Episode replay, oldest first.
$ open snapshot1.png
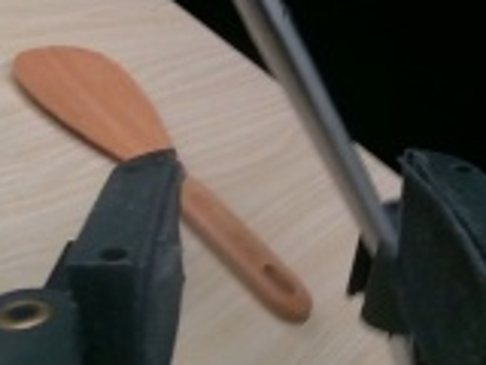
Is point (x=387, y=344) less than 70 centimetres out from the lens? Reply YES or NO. YES
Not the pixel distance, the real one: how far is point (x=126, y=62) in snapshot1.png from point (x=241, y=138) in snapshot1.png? roughly 9.5 centimetres
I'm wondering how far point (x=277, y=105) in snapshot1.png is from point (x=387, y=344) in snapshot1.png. I'd say 21.6 centimetres.
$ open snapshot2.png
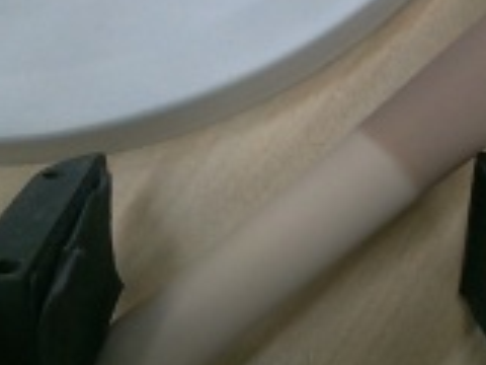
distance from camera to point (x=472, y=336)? Around 10.9 centimetres.
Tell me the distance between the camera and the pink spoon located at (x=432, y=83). It's roughly 10.9 centimetres from the lens.
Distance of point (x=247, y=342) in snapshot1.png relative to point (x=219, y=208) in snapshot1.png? That's roughly 8.0 centimetres.
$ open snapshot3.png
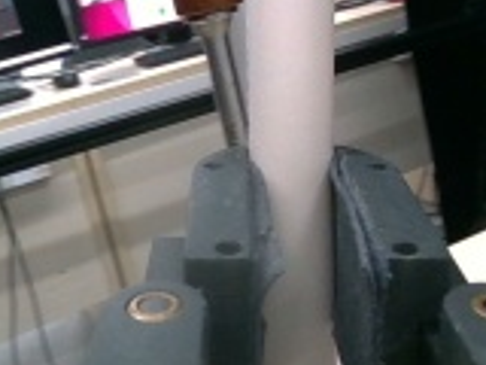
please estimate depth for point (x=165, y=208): Its depth is about 160.3 centimetres.
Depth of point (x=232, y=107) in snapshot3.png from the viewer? 16.1 centimetres or so.
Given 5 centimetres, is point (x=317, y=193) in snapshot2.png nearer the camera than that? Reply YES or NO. NO
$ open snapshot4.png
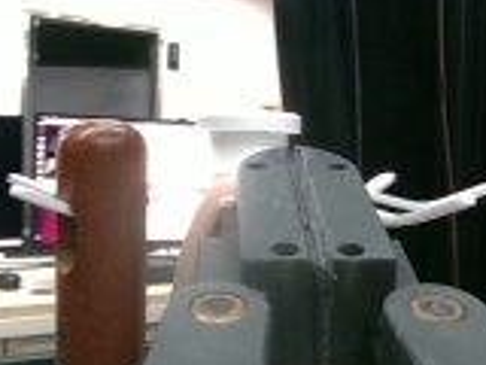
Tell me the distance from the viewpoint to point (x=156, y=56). Somewhere near 439.9 centimetres.
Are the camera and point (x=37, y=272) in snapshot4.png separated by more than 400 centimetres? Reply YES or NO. NO
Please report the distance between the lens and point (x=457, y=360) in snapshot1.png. Looks like 8.4 centimetres.
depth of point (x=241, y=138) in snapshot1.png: 43.2 centimetres from the camera.
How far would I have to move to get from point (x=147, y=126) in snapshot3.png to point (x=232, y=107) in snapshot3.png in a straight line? About 97.6 centimetres, straight-line.
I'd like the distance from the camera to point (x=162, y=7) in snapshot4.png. The camera is 455.6 centimetres from point (x=162, y=7) in snapshot4.png.
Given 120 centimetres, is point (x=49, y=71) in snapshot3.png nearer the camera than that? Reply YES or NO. NO
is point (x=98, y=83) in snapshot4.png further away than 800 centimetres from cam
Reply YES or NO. NO
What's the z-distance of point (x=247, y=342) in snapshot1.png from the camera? Around 29.4 centimetres.
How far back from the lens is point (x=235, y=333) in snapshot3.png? Estimated at 7.9 centimetres.
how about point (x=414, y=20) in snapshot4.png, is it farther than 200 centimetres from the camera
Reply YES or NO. NO
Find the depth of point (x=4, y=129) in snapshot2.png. I'd say 10.9 centimetres.
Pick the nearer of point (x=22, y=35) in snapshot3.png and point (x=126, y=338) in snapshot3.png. Looks like point (x=126, y=338) in snapshot3.png.
